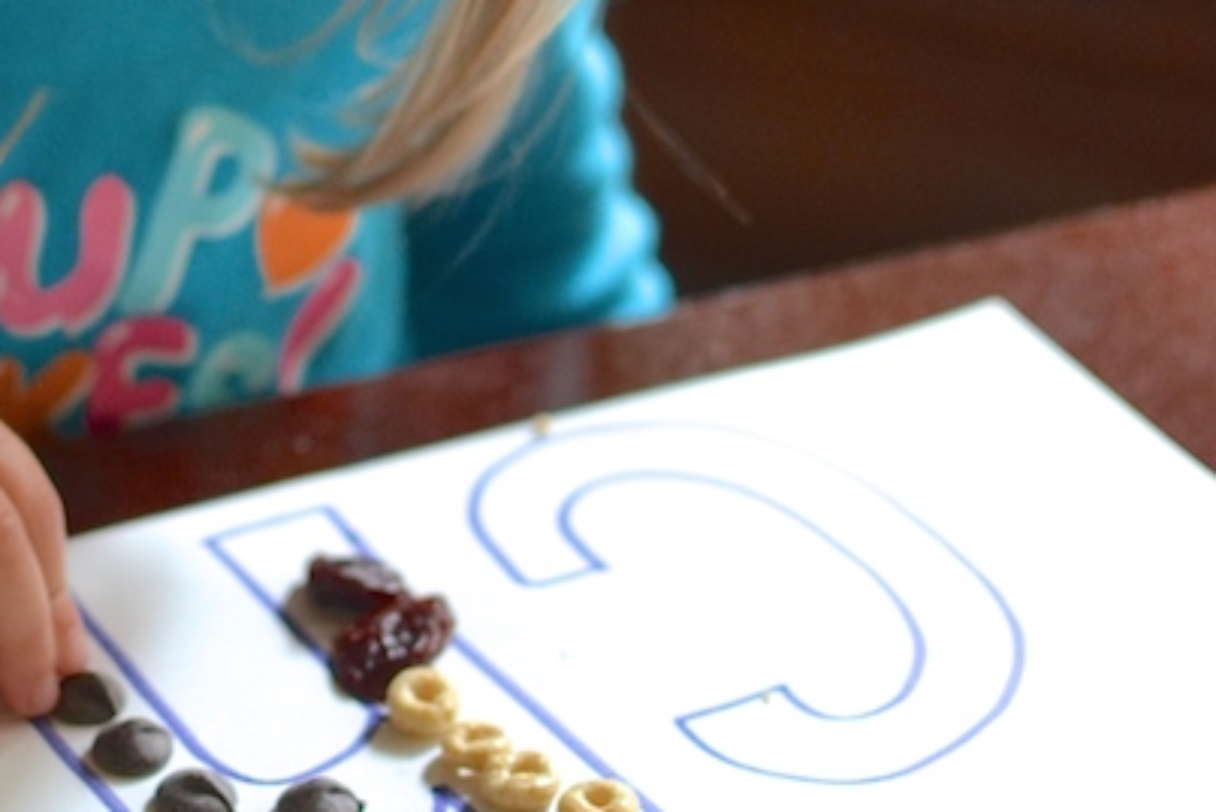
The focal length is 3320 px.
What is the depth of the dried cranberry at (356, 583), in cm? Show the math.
Edges: (303, 588), (408, 585)
Physical size: about 2.5 cm
Size in pixels = sqrt((408 - 303)^2 + (588 - 585)^2) = 105 px
Distance from the camera = focal length * physical size / size in pixels = 3320 * 2.5 / 105 = 79.0 cm
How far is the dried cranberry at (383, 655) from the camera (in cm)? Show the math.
Edges: (338, 687), (444, 598)
Physical size: about 3.2 cm
Size in pixels = sqrt((444 - 338)^2 + (687 - 598)^2) = 138 px
Distance from the camera = focal length * physical size / size in pixels = 3320 * 3.2 / 138 = 77.0 cm
